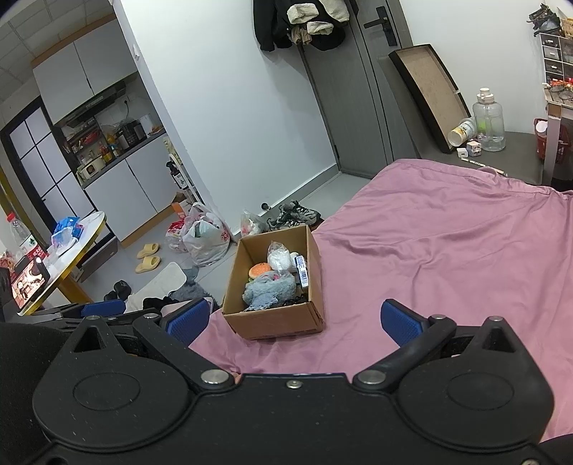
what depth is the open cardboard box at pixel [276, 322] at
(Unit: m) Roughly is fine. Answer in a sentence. The z-distance from the camera to the open cardboard box at pixel [276, 322] is 0.43 m.
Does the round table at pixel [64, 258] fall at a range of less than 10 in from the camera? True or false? false
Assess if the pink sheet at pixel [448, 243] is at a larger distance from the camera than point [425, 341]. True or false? true
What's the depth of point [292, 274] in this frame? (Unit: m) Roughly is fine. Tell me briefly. The distance from the camera to point [292, 274] is 0.54 m.
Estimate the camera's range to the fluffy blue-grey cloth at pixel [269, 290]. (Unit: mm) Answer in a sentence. The camera sees the fluffy blue-grey cloth at pixel [269, 290] at a depth of 482 mm.
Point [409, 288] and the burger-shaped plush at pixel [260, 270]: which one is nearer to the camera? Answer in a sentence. In this photo, of point [409, 288] and the burger-shaped plush at pixel [260, 270], the one closer to the camera is point [409, 288].
